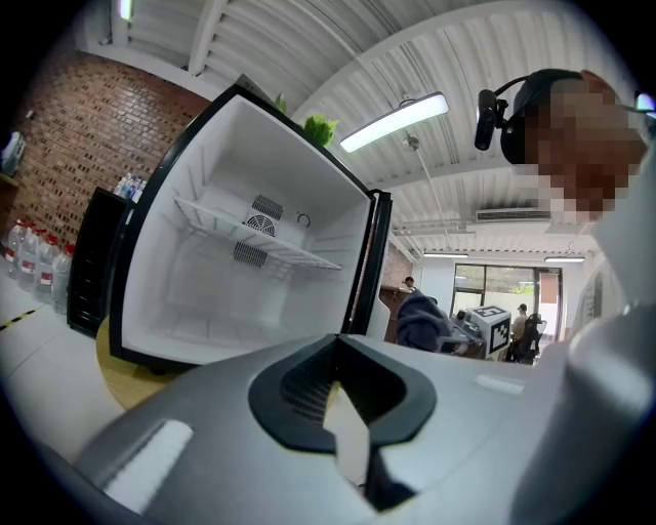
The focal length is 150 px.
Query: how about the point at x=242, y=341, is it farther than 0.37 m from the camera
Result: nope
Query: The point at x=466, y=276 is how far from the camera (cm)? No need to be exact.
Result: Estimated at 360 cm.
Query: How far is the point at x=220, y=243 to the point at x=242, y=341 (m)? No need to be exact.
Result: Just about 0.24 m.
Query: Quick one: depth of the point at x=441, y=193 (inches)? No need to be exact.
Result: Its depth is about 90 in.
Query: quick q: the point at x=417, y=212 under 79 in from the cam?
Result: nope
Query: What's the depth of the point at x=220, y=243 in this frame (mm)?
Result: Around 337 mm.
